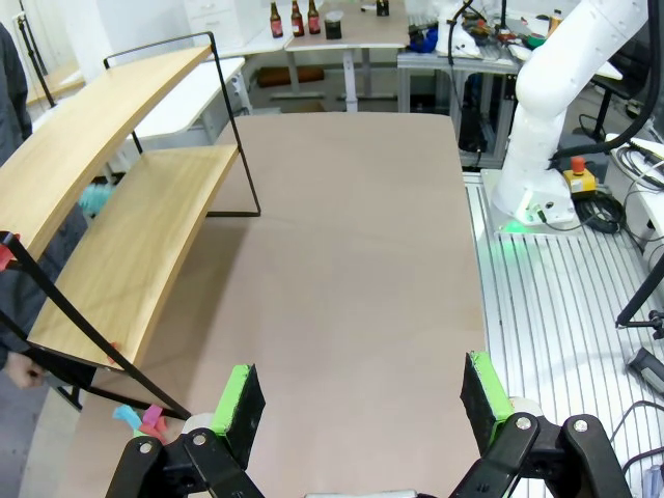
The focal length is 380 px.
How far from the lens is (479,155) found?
6.657 feet

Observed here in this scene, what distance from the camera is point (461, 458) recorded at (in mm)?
398

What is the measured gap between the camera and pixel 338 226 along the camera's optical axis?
674 mm

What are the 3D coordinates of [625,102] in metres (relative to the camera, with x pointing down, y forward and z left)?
(-1.695, 3.038, -3.196)

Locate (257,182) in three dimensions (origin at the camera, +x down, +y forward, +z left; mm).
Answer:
(-156, 784, 167)

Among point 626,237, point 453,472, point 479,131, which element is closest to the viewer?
point 453,472

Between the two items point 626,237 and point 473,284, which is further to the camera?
point 626,237

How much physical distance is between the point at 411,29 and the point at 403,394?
73.94 inches

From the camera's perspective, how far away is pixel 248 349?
526 millimetres

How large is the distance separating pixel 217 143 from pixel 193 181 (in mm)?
430

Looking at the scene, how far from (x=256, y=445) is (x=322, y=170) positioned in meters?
0.56

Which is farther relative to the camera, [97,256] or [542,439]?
[97,256]

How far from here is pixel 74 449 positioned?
16.46 inches

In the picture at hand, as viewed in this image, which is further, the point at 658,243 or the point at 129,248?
the point at 658,243

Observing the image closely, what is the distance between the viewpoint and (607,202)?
0.83 m

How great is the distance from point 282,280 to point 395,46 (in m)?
1.54

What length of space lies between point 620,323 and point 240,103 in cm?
215.2

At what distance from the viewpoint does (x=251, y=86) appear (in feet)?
11.00

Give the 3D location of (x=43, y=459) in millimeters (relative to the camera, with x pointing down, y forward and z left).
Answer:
(902, 1114, 1298)

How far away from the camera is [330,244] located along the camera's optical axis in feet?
2.12

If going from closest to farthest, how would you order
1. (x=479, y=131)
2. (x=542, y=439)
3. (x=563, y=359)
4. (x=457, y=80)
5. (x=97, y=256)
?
1. (x=542, y=439)
2. (x=97, y=256)
3. (x=563, y=359)
4. (x=457, y=80)
5. (x=479, y=131)

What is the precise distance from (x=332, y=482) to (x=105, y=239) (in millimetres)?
446

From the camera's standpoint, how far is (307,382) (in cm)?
48.6
